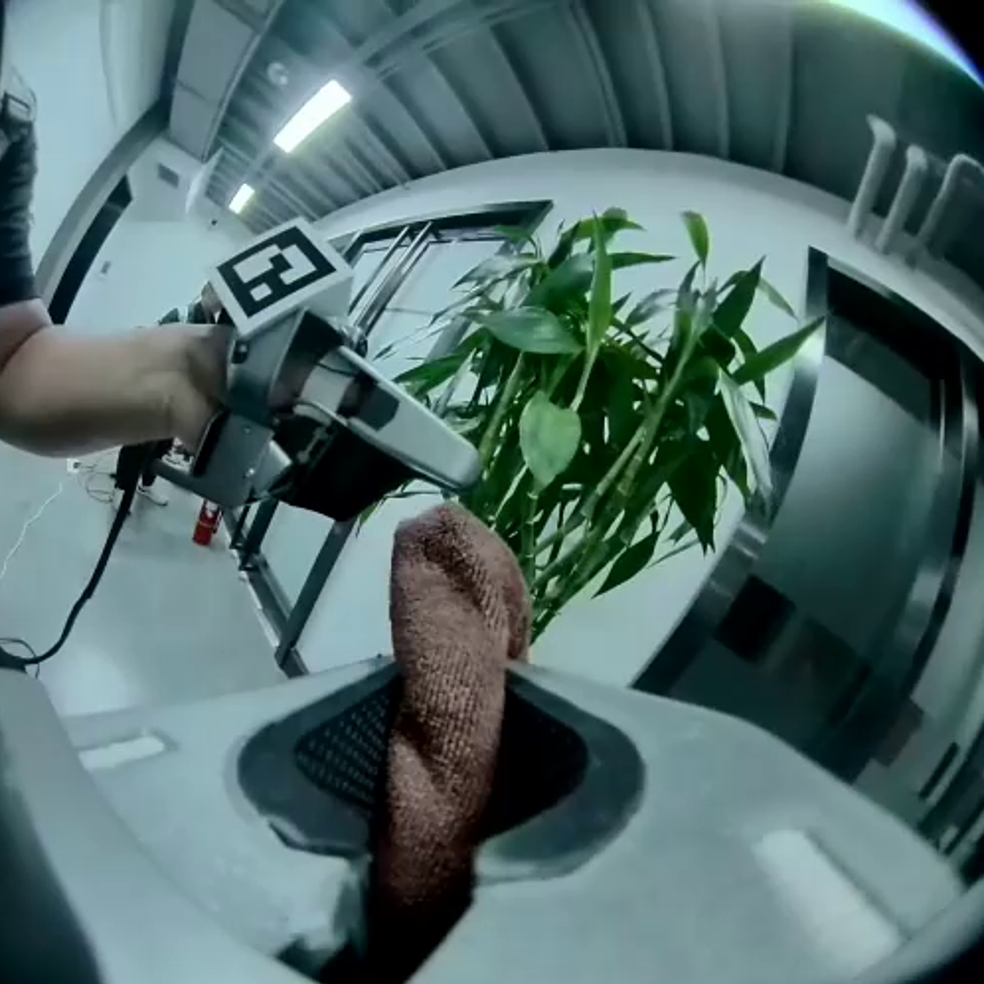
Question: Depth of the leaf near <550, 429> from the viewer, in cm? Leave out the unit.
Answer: 26.7

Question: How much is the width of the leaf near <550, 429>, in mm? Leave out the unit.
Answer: 57

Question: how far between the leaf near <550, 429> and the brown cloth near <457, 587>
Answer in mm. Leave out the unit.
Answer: 221

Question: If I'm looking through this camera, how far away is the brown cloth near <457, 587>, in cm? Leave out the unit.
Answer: 9.1

